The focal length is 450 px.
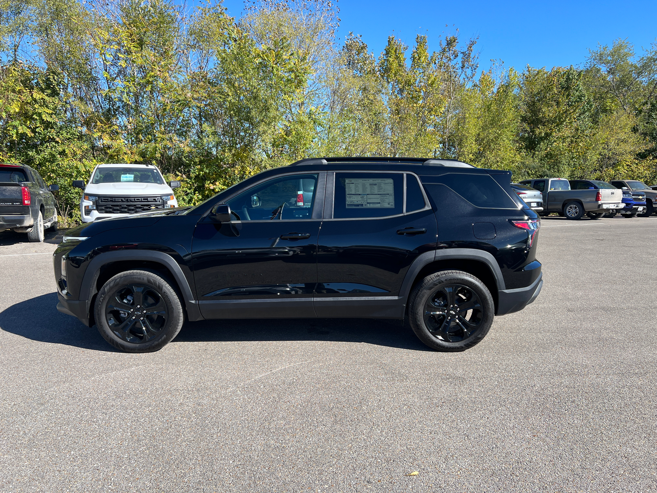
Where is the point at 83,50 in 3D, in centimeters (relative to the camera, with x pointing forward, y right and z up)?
(1534, -834, 666)

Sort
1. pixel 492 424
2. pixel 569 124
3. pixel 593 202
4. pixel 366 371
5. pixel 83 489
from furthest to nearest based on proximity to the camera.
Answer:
pixel 569 124 > pixel 593 202 > pixel 366 371 > pixel 492 424 > pixel 83 489

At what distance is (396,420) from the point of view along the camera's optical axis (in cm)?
297

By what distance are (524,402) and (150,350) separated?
317 cm

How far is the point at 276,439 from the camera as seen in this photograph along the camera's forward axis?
2.75m

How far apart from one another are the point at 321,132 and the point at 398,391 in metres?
13.6

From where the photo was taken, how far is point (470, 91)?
94.8 ft

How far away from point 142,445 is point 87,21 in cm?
1670

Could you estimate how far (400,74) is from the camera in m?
29.1

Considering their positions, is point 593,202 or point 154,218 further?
point 593,202

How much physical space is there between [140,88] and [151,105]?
25.2 inches

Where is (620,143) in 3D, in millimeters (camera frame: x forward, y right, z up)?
(34656, 22456, 7949)

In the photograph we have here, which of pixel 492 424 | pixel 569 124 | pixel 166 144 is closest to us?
pixel 492 424

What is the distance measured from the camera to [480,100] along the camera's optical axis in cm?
2944

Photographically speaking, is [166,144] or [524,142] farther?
[524,142]

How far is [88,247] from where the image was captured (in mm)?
4105

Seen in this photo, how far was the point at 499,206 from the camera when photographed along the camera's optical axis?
4.26 m

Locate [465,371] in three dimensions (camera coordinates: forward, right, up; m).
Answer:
(3.74, 1.13, -1.04)

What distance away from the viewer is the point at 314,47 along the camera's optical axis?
64.5 feet

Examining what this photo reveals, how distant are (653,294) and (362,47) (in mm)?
30627

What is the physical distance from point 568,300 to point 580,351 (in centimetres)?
200

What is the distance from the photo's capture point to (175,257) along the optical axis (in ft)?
13.3

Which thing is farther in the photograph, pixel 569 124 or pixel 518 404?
pixel 569 124
